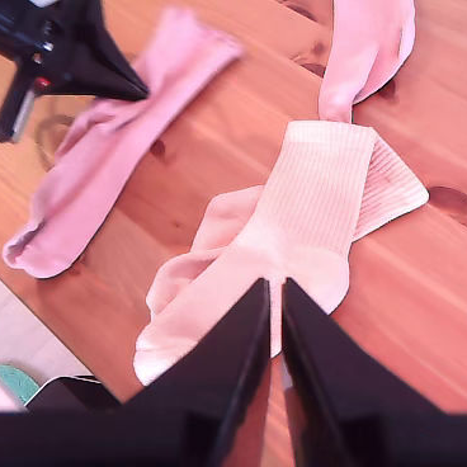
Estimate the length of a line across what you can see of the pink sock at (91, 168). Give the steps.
Actual span ≈ 24.0 cm
Edges: (13, 267), (205, 28)
Apparent span = √((205 − 13)² + (267 − 28)²) = 307 px
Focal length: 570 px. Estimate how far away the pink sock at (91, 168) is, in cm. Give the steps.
Distance = focal length × actual span / apparent span = 570 × 24.0 / 307 = 44.6 cm
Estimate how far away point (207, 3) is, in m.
0.519
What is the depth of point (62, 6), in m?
0.402
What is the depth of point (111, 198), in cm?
41.5
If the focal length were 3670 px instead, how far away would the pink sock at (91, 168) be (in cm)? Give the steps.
Distance = focal length × actual span / apparent span = 3670 × 24.0 / 307 = 286.9 cm
